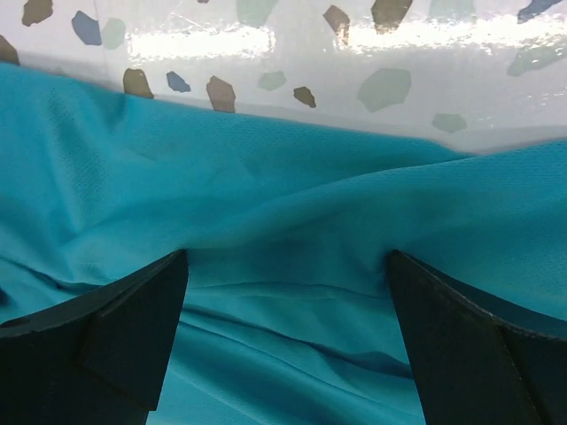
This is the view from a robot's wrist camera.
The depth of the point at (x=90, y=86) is 15.4 centimetres.
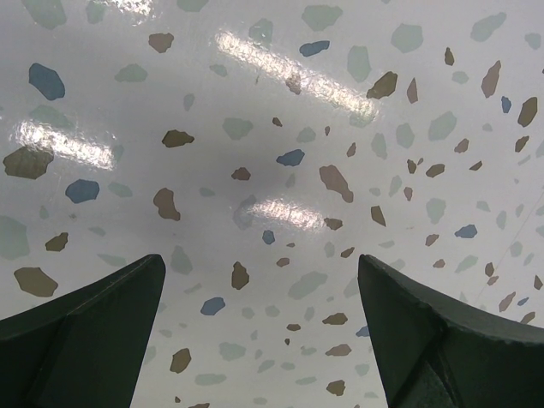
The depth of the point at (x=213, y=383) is 23.1 centimetres.
